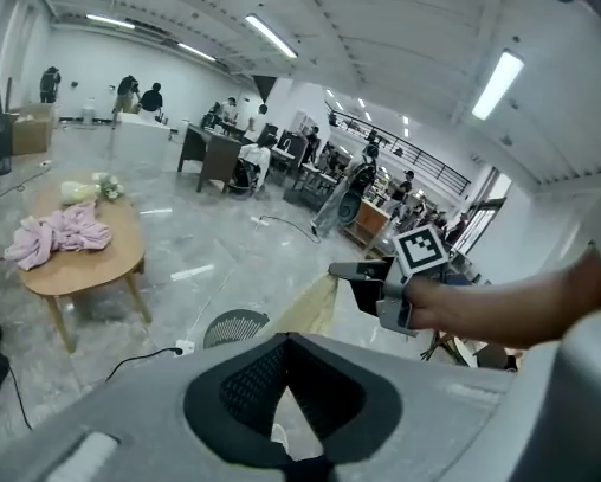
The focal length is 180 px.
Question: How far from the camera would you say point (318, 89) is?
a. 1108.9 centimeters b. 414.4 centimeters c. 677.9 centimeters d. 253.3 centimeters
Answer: b

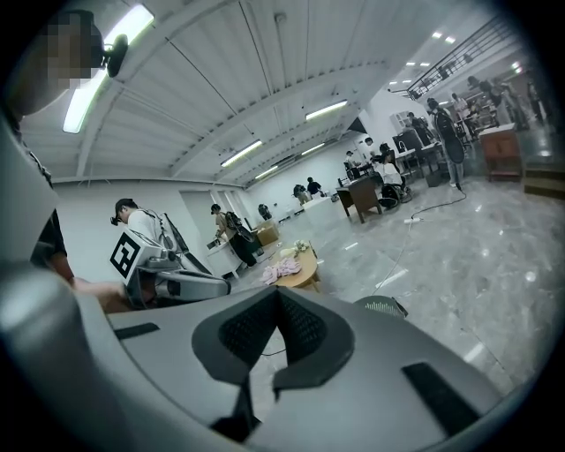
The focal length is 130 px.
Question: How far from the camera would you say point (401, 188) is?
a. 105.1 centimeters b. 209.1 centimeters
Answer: b

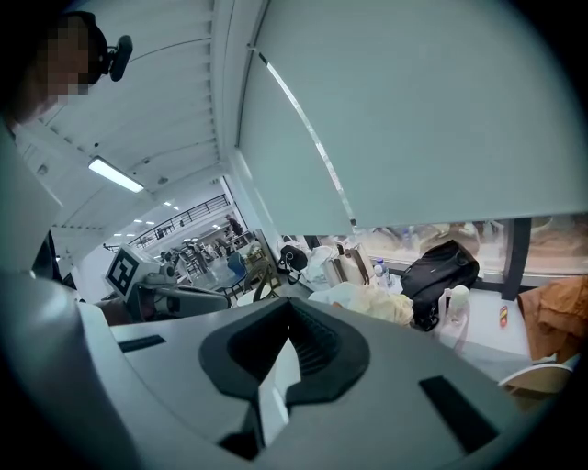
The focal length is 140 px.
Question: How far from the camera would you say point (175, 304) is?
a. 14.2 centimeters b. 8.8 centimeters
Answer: a

